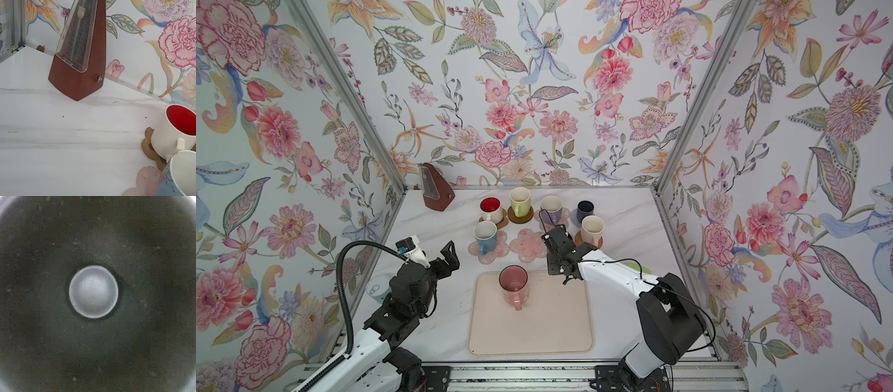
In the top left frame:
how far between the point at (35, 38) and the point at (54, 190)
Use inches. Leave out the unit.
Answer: 17.3
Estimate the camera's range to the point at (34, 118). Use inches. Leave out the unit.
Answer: 16.1
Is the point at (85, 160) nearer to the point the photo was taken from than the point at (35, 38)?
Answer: yep
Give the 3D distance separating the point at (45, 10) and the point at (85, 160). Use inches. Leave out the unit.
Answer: 15.8
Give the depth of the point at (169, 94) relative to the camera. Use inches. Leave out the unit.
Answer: 23.3
